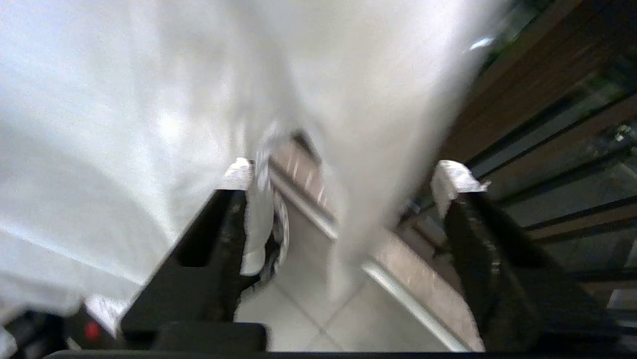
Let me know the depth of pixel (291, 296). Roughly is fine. Roughly 102 centimetres
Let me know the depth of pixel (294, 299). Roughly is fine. Roughly 102 centimetres
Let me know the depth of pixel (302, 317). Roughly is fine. Roughly 101 centimetres
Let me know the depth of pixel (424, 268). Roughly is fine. Roughly 85 centimetres
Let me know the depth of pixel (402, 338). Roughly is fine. Roughly 105 centimetres
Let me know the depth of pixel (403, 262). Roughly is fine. Roughly 85 centimetres
